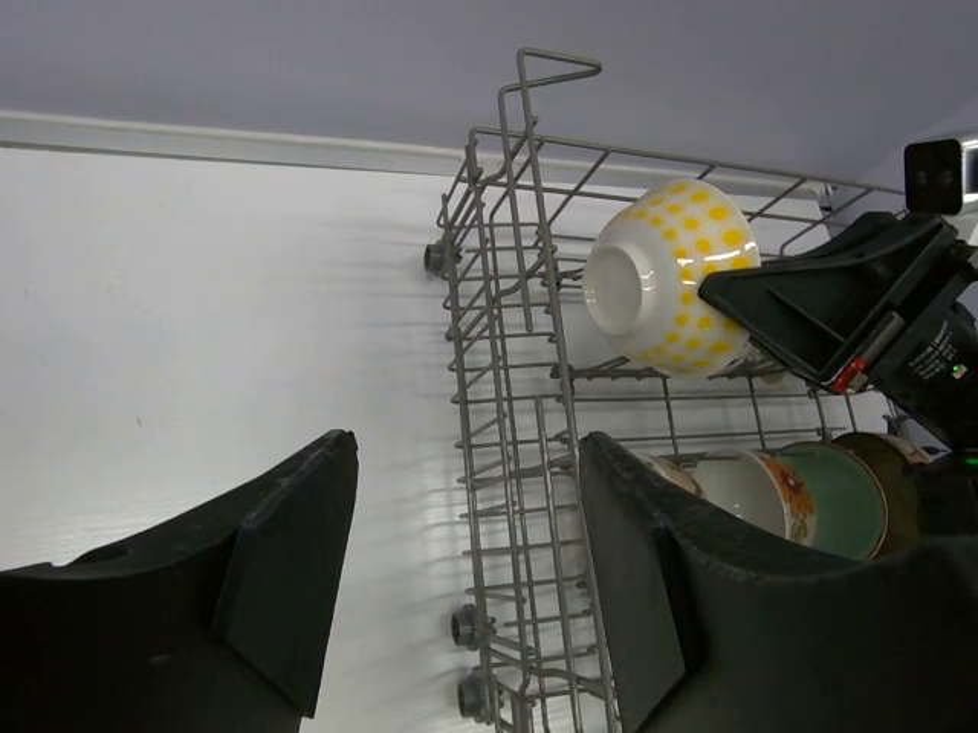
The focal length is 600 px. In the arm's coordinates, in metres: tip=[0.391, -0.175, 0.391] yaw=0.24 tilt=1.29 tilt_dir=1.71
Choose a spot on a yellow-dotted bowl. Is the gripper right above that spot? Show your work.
Yellow-dotted bowl: at (683, 232)
Going straight down, the gripper lands at: (333, 559)
Gap right in the image ~ 0.147 m
Gap up in the image ~ 0.152 m
Image right, in the arm's axes = (cos(yaw), sin(yaw)) = (cos(0.24), sin(0.24)) = (0.971, 0.238)
Image up, in the arm's axes = (-sin(yaw), cos(yaw)) = (-0.238, 0.971)
Move = gap right * image right + gap up * image up = 0.147 * (0.971, 0.238) + 0.152 * (-0.238, 0.971) = (0.107, 0.183) m
Goal = tip + move = (0.391, -0.175) + (0.107, 0.183) = (0.498, 0.008) m
Distance to move = sqrt(0.107**2 + 0.183**2) = 0.212 m
Lined up (within 0.02 m)? 0.212 >= 0.02, so no
